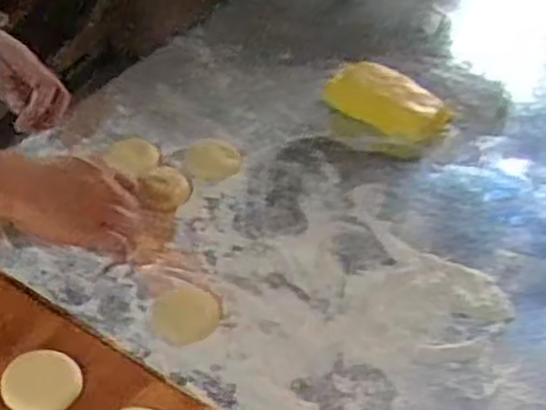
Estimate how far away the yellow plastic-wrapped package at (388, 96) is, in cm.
96.3
